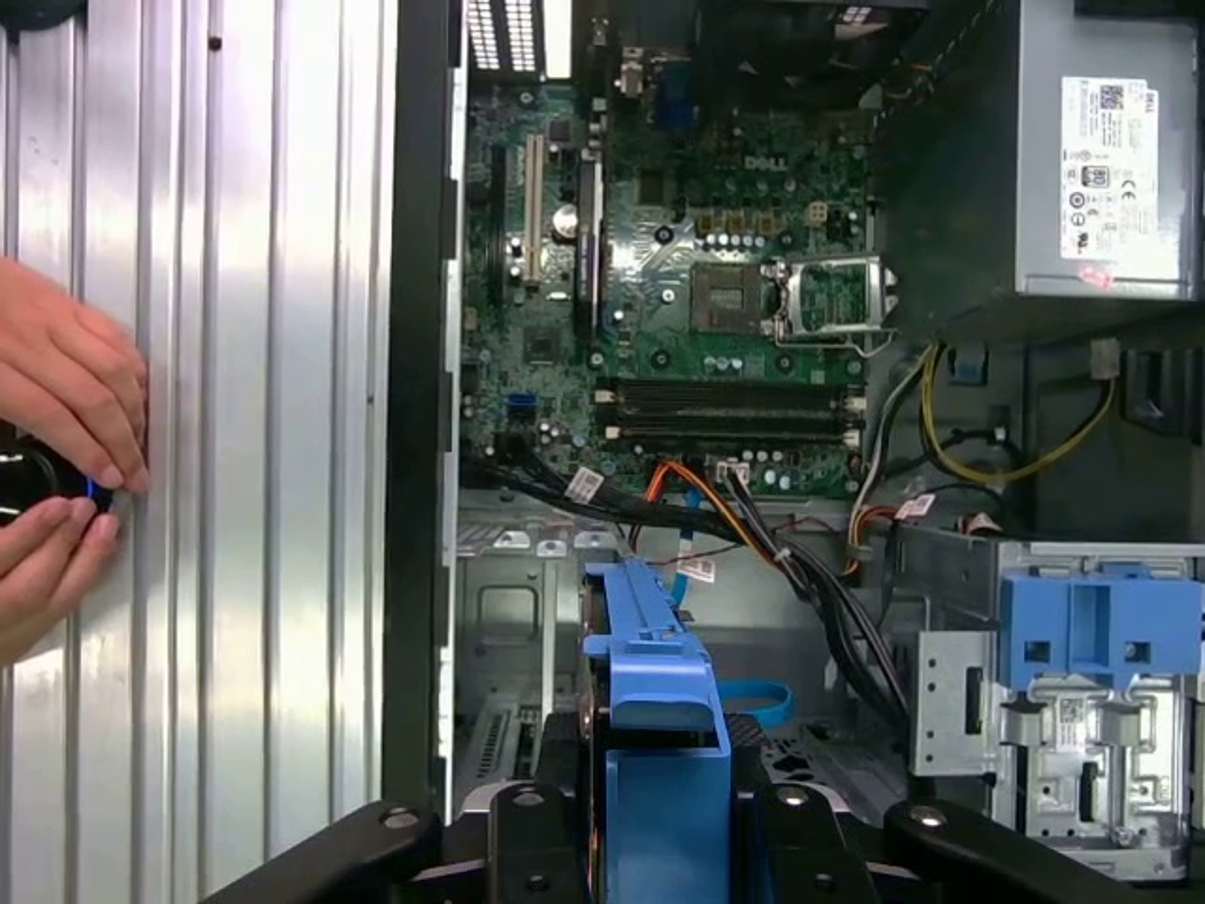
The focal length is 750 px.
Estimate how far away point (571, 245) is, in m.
0.446
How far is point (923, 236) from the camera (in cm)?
39.9
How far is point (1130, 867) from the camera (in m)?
0.314
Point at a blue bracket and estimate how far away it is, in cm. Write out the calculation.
Location: (671, 752)
Endpoints: (611, 737), (724, 727)
Size in pixels = sqrt((724 - 611)^2 + (737 - 727)^2) = 113 px
Physical size ≈ 2.0 cm
Depth = focal length * physical size / size in pixels = 750 * 2.0 / 113 = 13.3 cm
